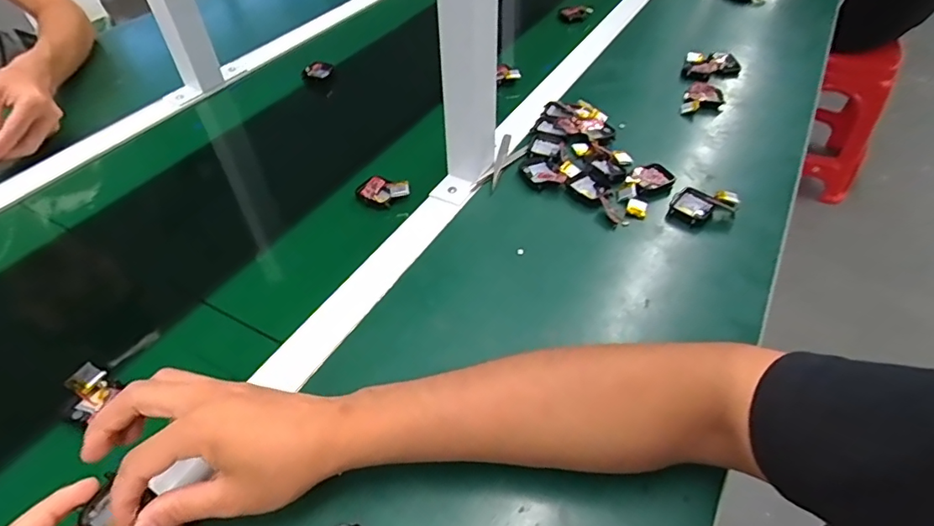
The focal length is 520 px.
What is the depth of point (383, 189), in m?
0.561
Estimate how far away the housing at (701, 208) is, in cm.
54.4
